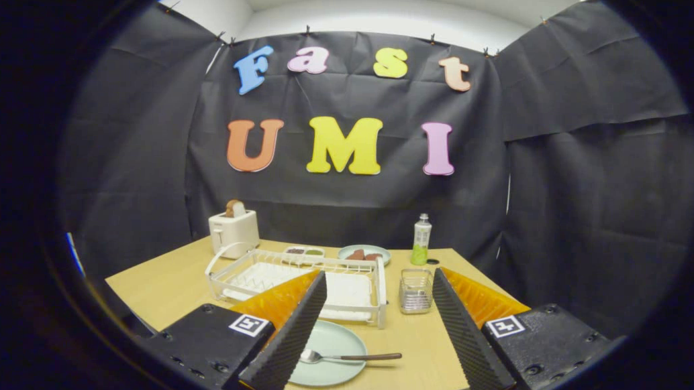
Can you tell how far the small square fiducial marker at (x=249, y=325) is from the camera? Reply in plain English.

I'd say 2.6 inches.

How far back from the lens is the spot at (x=268, y=246)? Reply in plain English.

Close to 34.2 inches.

distance camera the spot at (x=430, y=39)
Reply in plain English.

Estimated at 37.4 inches.

How far away from the viewer does the spot at (x=263, y=242) sit? Reply in plain English.

Approximately 36.0 inches.

When you look at this picture and think about how far things are from the camera, which would you say is nearer, the spot at (x=533, y=257) or the spot at (x=198, y=193)? Reply in plain English.

That would be the spot at (x=533, y=257).

Need depth of the spot at (x=325, y=179) from the camera. Reply in plain English.

The depth is 39.9 inches.

